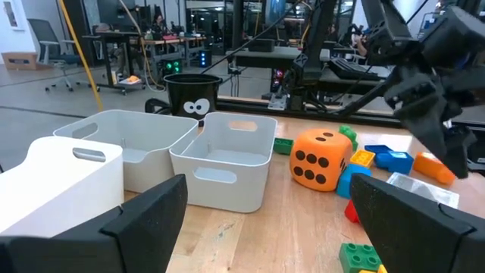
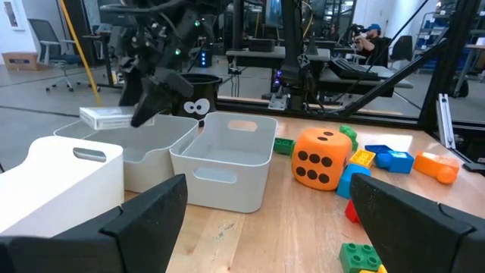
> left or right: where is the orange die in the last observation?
Right
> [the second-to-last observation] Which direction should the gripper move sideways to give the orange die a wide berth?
Left
